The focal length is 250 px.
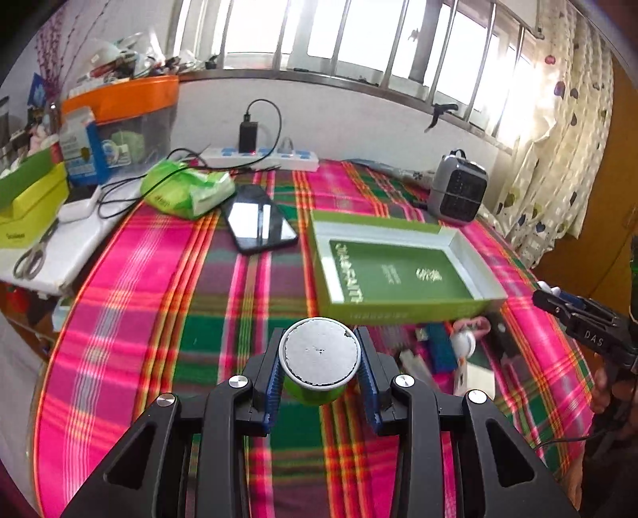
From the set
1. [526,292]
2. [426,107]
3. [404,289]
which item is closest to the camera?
[404,289]

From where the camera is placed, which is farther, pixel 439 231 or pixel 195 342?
pixel 439 231

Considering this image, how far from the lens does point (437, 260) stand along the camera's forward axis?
324mm

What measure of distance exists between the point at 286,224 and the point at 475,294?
27.2cm

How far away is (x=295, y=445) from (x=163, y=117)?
0.65 m

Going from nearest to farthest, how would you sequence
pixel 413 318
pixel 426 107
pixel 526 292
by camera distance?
1. pixel 413 318
2. pixel 526 292
3. pixel 426 107

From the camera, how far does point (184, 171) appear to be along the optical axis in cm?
29.0

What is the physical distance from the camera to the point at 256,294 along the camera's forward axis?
0.23 metres

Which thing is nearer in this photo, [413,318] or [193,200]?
[413,318]

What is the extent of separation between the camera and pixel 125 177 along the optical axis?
14.85 inches

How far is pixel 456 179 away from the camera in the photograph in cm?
37.0

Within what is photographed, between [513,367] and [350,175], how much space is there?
0.48m

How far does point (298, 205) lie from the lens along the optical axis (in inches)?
14.32

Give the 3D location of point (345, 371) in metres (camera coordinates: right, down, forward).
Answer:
(0.011, 0.040, 0.091)

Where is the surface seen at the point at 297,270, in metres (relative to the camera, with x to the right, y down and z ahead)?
(-0.023, 0.000, 0.263)

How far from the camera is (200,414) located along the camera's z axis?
0.203 ft

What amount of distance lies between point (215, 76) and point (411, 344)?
0.67 metres

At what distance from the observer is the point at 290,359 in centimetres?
9.4

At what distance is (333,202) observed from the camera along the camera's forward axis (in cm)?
38.9

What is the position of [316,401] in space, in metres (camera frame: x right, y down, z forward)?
(-0.001, 0.062, 0.105)

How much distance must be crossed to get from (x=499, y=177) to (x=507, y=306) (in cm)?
62.6

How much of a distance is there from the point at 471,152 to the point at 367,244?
1.955 ft

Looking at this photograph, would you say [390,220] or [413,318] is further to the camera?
[390,220]
